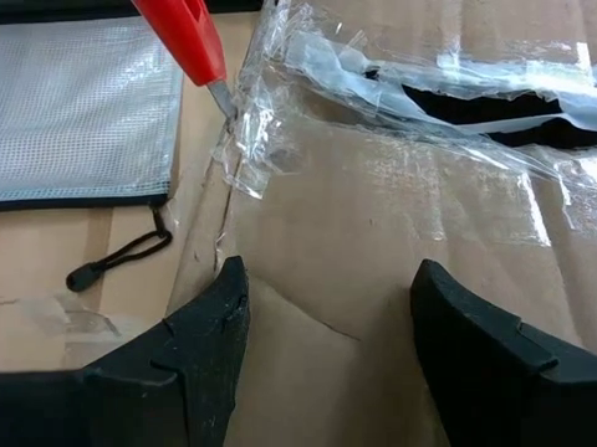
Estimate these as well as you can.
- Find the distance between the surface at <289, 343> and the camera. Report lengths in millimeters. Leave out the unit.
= 104
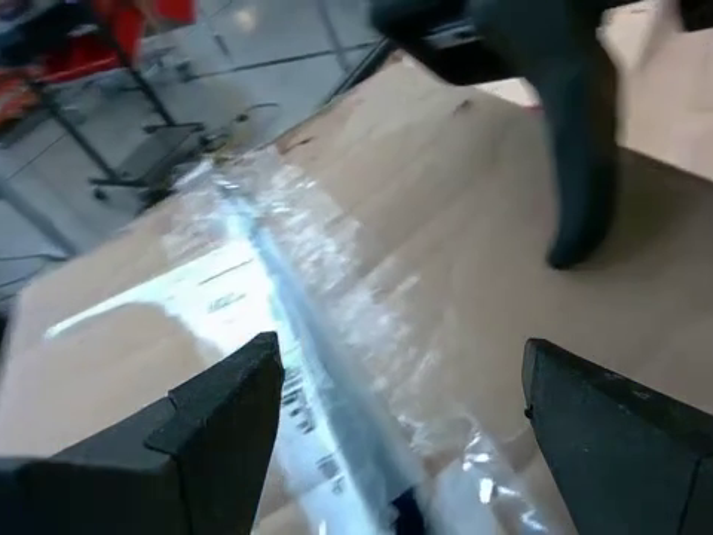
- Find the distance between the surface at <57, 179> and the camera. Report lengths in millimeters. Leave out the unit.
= 3242
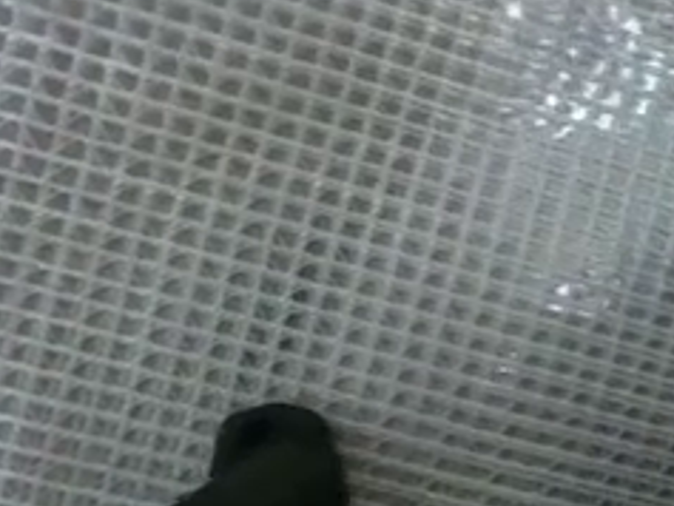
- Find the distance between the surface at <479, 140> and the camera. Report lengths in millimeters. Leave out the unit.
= 98
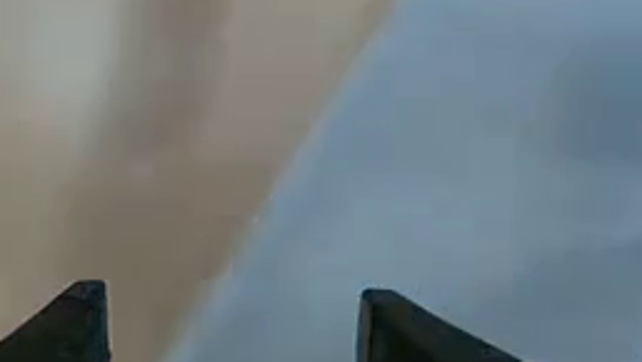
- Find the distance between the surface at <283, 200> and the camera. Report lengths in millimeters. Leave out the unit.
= 154
